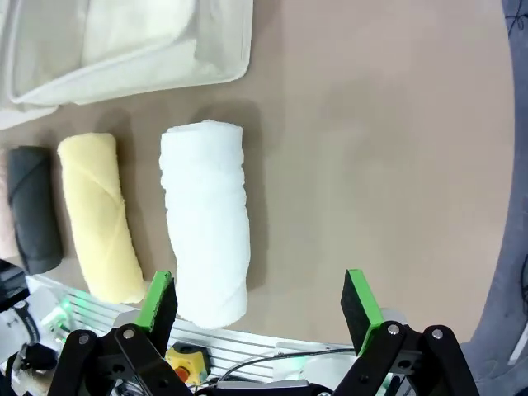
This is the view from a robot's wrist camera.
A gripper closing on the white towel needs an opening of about 82 millimetres.
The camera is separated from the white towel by 273 millimetres.
